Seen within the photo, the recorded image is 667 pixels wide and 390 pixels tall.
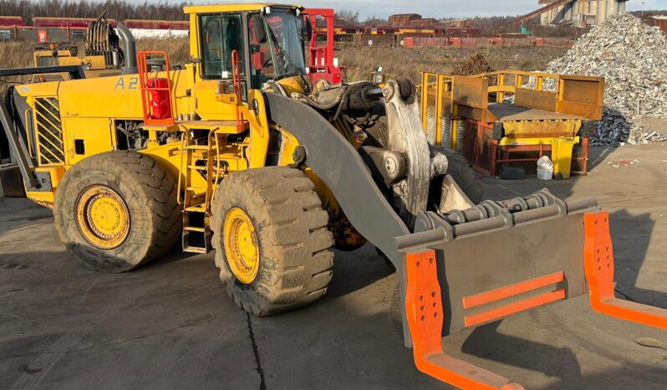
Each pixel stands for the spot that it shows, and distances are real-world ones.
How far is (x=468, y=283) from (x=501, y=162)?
25.7ft

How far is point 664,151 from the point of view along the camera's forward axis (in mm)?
14398

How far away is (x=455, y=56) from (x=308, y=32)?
36355mm

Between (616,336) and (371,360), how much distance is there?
2038 mm

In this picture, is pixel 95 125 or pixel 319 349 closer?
pixel 319 349

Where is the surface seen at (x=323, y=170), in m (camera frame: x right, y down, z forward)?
(-0.08, -0.21, 5.59)

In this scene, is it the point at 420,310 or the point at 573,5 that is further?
the point at 573,5

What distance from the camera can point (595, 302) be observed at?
4926 millimetres

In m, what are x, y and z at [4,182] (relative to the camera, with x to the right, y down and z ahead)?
(-4.15, -0.15, 8.29)

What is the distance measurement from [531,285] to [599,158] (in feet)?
33.1

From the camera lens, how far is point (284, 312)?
5.76 meters

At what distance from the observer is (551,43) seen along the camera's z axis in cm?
4975

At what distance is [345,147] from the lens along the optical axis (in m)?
5.30

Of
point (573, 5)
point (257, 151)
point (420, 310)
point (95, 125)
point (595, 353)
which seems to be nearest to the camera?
point (420, 310)

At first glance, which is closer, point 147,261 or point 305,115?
point 305,115

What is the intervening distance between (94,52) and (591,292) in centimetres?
1560

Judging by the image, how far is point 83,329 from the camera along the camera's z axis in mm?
5590

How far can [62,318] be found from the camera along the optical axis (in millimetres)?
5832

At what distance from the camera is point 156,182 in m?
6.80

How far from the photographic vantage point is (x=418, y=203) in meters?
5.38

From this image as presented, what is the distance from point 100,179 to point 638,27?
20176mm

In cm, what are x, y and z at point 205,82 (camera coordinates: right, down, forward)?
(-132, -116, 678)

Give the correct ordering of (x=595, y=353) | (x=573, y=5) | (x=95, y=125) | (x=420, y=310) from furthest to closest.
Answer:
(x=573, y=5) → (x=95, y=125) → (x=595, y=353) → (x=420, y=310)
